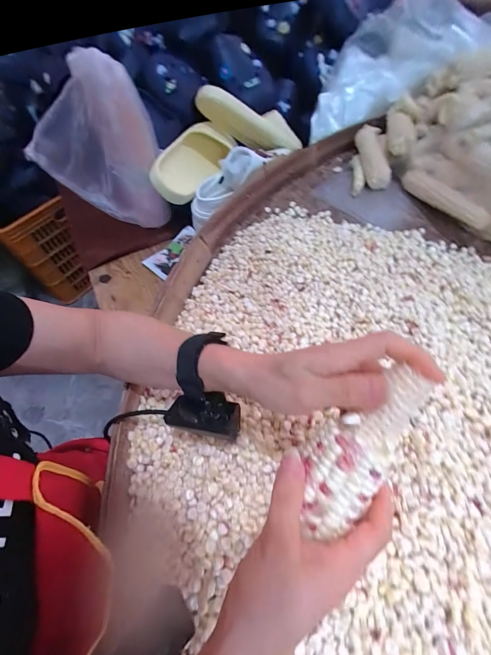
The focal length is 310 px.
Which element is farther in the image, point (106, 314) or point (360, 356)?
point (106, 314)

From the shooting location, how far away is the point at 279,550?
0.185 m

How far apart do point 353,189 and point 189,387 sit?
1.514ft

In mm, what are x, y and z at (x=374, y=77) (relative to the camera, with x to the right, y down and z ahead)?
(237, -458, 574)

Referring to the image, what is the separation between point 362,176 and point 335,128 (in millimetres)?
163

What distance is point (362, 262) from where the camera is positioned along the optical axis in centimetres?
45.4

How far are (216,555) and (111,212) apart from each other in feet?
1.757

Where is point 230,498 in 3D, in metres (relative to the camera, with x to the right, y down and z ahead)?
(-0.014, 0.160, 0.294)

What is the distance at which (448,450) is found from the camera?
30.2cm

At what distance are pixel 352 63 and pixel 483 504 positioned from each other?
2.306 ft

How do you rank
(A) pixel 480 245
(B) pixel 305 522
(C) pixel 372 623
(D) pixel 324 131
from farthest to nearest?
(D) pixel 324 131 > (A) pixel 480 245 > (C) pixel 372 623 > (B) pixel 305 522

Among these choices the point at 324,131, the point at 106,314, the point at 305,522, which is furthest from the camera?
the point at 324,131

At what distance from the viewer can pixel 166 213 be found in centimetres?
56.2

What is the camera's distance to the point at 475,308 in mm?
414

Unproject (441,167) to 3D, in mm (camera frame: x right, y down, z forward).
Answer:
(321, -262, 513)

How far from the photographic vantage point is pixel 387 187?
54.4 cm

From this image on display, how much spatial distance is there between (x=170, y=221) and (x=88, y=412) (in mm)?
751

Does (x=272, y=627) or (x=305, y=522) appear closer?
(x=272, y=627)

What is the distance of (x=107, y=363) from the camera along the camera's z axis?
32.4cm

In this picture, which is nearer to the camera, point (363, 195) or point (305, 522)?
point (305, 522)

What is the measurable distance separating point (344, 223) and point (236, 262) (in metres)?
0.193

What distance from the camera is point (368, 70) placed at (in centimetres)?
56.5

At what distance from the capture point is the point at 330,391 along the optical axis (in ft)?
0.656
